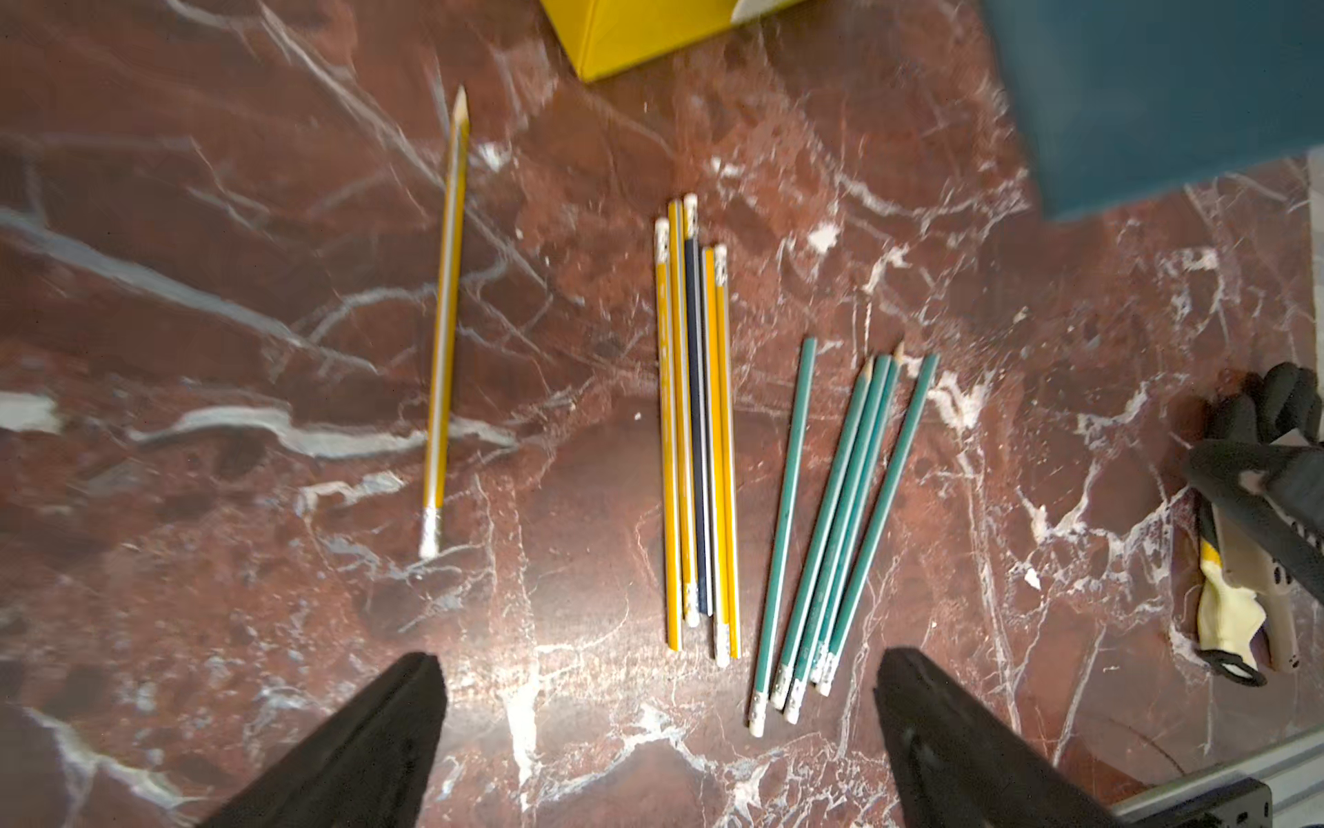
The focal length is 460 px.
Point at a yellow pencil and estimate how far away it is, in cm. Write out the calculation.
Pixel: (452, 219)
Endpoints: (428, 558), (463, 88)
Span in the image = sqrt((463 - 428)^2 + (558 - 88)^2) = 471 px
Physical span: about 18.3 cm
Depth = focal length * physical span / span in the image = 460 * 18.3 / 471 = 17.9 cm
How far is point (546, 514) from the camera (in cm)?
20.3
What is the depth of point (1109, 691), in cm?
32.4
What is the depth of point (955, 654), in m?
0.278
